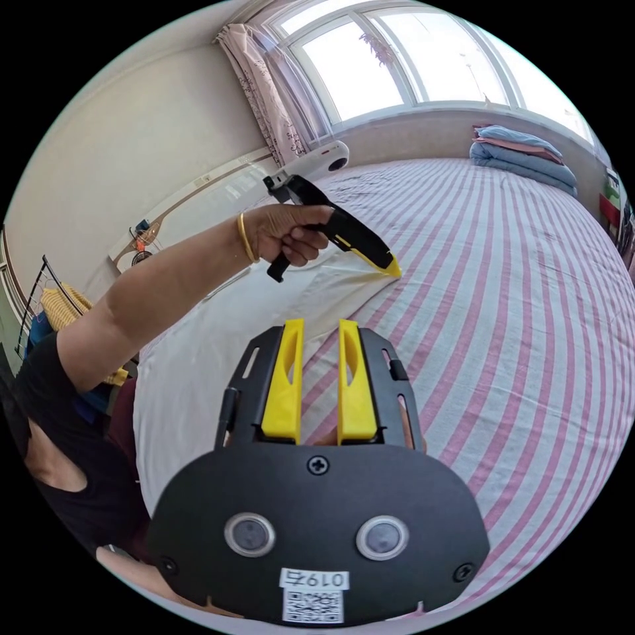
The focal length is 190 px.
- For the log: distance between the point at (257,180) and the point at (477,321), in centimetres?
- About 252.3 cm.
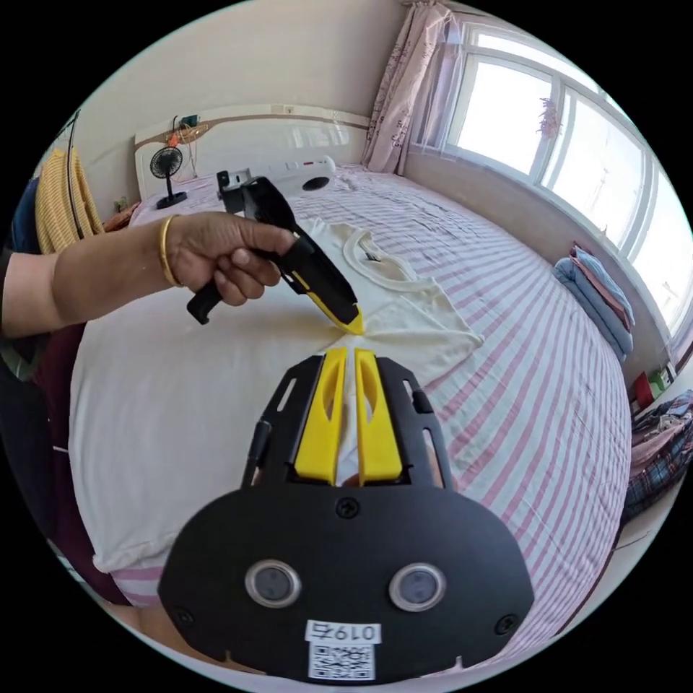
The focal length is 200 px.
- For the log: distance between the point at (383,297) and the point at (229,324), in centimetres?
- About 26.5 cm.
